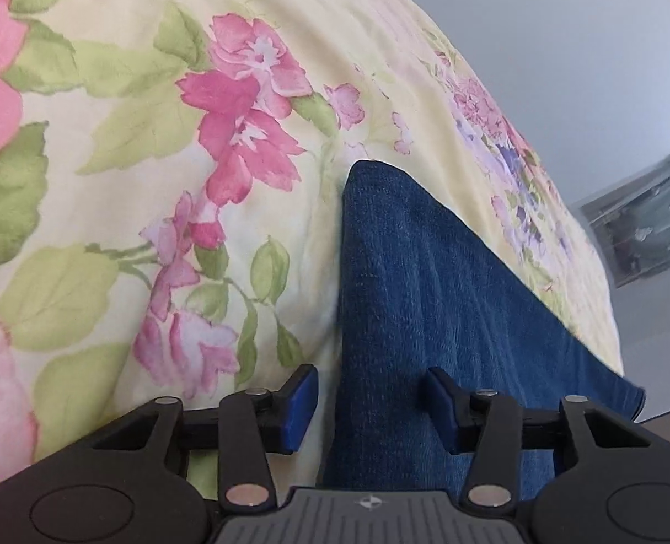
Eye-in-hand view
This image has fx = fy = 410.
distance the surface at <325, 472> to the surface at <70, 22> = 180 millimetres
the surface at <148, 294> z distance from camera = 101 millimetres
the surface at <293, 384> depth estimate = 114 millimetres
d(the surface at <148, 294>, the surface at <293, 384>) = 47 millimetres
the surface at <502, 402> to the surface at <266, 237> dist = 95 millimetres
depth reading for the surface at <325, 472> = 118 millimetres
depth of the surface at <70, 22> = 107 millimetres
